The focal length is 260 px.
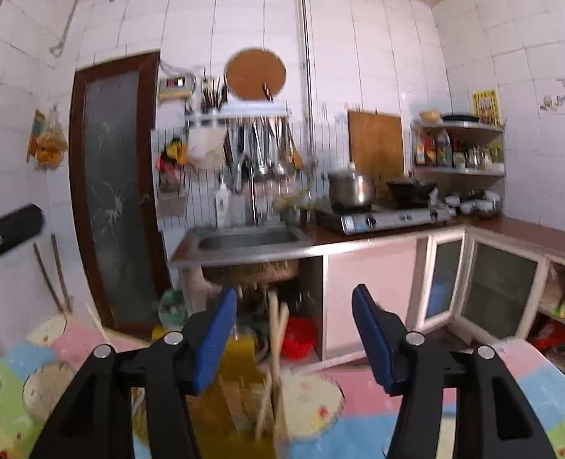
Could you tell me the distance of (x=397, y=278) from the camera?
1.225 metres

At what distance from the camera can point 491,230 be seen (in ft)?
3.412

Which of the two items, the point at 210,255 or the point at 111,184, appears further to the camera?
the point at 111,184

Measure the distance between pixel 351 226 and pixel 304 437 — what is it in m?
0.941

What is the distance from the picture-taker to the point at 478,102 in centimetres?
138.5

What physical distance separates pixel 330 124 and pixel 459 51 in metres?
1.478

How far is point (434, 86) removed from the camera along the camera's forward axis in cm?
160.7

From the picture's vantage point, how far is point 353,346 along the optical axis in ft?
4.094

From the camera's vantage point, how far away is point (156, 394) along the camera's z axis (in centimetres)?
5.3

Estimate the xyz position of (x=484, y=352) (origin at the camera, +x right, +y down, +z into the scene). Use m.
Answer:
(0.068, 0.043, 0.060)

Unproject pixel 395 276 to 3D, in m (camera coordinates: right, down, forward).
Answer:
(0.577, 0.244, 1.215)

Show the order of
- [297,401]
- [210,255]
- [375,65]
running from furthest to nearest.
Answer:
[375,65] > [210,255] > [297,401]

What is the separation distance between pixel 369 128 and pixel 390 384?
5.682 feet

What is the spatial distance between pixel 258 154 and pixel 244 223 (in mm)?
404

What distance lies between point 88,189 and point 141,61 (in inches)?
34.35

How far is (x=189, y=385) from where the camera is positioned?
0.063m

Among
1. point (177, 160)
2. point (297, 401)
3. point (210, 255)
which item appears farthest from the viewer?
point (177, 160)

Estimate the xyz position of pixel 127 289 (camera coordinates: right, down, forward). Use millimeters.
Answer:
(-1042, 405, 1462)

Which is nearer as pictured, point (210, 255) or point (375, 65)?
point (210, 255)

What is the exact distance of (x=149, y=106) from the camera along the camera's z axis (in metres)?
1.246

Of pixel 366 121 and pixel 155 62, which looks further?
pixel 366 121

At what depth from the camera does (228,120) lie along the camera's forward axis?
1.306 metres

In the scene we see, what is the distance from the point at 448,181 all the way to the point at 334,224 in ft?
4.162
